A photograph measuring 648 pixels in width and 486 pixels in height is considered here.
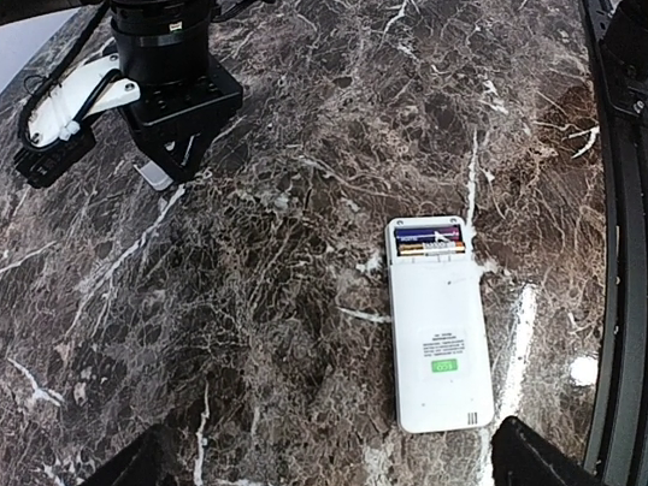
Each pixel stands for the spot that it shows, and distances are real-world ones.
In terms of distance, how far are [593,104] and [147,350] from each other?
434mm

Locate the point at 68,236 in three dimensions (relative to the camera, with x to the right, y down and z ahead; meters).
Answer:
(-0.214, -0.004, 0.301)

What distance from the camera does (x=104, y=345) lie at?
257 mm

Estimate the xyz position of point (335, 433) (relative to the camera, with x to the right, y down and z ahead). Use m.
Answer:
(0.007, 0.112, 0.225)

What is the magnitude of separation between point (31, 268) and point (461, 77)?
41.6cm

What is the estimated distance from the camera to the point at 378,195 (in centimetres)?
29.4

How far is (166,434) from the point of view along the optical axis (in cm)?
22.9

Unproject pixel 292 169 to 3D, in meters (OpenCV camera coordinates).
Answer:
(-0.024, -0.056, 0.310)

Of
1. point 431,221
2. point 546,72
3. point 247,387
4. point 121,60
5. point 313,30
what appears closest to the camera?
point 121,60

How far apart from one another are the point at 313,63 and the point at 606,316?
0.33 m

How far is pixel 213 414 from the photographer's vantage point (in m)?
0.23

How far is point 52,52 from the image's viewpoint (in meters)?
0.44

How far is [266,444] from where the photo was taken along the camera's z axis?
0.22 meters

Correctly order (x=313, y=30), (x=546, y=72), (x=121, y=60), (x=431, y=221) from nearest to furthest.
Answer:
1. (x=121, y=60)
2. (x=431, y=221)
3. (x=546, y=72)
4. (x=313, y=30)

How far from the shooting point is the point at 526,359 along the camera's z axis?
0.23 metres

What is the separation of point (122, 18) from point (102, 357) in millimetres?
218

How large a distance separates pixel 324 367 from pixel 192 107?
0.17m

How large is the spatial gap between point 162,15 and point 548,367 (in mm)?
304

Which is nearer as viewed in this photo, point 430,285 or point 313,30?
point 430,285

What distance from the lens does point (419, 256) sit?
0.832 feet

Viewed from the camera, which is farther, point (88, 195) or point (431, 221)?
point (88, 195)

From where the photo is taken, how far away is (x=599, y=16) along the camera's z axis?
383 mm

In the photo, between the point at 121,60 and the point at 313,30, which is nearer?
the point at 121,60
